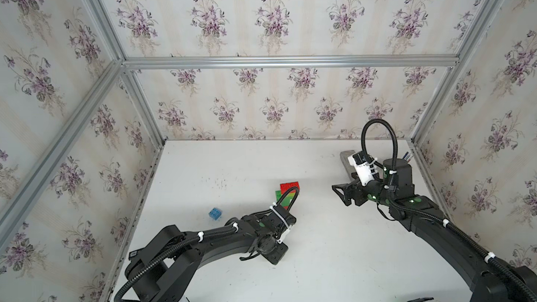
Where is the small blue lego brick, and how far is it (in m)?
(215, 212), 0.970 m
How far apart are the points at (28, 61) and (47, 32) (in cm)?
10.4
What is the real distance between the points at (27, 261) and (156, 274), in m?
0.403
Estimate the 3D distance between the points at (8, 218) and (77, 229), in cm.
24.6
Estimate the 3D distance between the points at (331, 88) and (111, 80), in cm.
77.2
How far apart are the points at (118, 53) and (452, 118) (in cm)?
122.6
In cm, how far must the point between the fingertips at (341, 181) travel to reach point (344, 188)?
10.3
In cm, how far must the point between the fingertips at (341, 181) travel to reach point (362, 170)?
11.3
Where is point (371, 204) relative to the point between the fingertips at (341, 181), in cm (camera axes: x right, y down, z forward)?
6.3, 6.0, -8.7
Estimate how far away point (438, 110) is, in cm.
111.2
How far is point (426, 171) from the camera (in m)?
1.176
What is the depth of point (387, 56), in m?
0.973
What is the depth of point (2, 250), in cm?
51.7
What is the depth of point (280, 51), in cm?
96.8
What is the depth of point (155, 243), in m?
0.470
